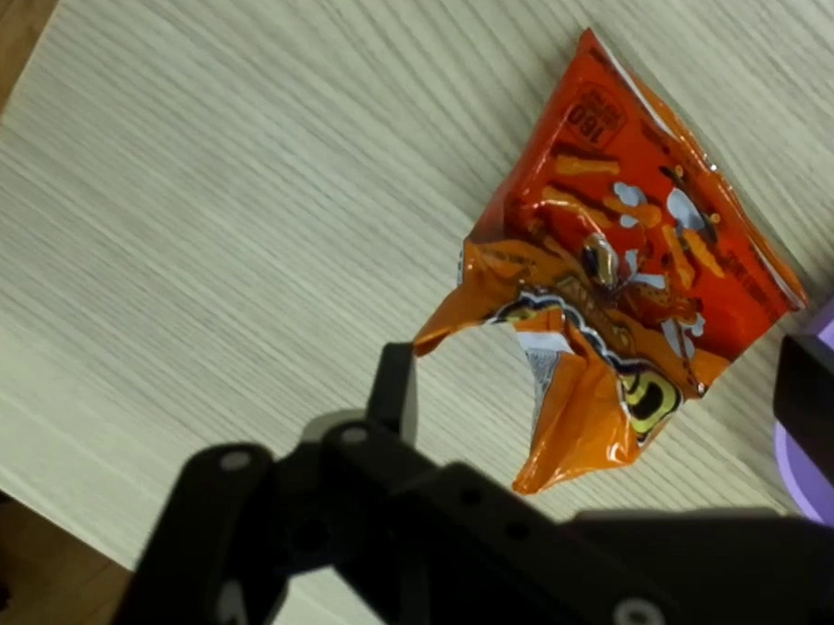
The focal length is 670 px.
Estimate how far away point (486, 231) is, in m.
0.197
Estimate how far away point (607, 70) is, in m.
0.202
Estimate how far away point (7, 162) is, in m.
0.252
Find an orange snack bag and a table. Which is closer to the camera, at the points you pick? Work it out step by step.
Orange snack bag: at (630, 214), depth ≈ 19.7 cm
Table: at (198, 288), depth ≈ 26.6 cm
Comparison: 19.7 < 26.6
Answer: orange snack bag
